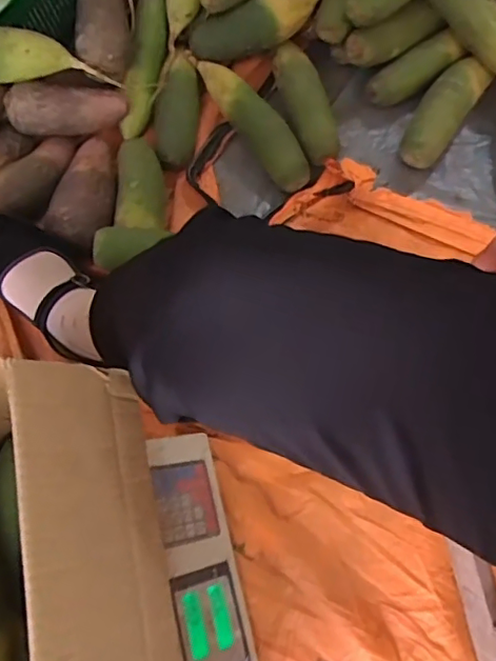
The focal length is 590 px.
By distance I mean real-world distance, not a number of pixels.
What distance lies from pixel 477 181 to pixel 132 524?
2.066 feet

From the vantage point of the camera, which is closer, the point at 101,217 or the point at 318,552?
the point at 318,552

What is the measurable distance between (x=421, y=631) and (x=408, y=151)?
1.784 ft

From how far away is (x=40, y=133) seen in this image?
28.91 inches

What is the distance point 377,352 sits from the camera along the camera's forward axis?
0.948ft

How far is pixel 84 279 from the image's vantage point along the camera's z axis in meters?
0.63

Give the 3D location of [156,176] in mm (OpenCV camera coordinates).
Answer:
(-115, -193, 732)

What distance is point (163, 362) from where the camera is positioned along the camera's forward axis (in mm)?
289

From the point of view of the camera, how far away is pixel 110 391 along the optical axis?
0.36m

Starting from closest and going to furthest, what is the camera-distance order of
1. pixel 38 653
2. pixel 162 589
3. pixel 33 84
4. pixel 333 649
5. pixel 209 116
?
1. pixel 38 653
2. pixel 162 589
3. pixel 333 649
4. pixel 33 84
5. pixel 209 116

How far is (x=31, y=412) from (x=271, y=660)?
428mm

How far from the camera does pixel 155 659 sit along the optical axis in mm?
323

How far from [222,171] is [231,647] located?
549 mm

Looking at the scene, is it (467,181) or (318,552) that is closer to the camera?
(318,552)

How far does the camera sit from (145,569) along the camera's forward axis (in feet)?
1.10

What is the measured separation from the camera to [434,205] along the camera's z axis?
2.417 ft

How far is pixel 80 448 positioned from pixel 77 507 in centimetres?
3.1

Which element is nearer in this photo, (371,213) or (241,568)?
(241,568)

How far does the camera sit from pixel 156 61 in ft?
2.53

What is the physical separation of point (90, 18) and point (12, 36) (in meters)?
0.10

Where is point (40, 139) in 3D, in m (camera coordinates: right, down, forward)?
(-0.266, -0.245, 0.748)

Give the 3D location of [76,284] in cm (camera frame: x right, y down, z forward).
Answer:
(-18.0, -4.8, 61.9)

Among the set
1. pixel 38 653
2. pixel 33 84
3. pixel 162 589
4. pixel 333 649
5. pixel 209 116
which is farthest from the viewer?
pixel 209 116
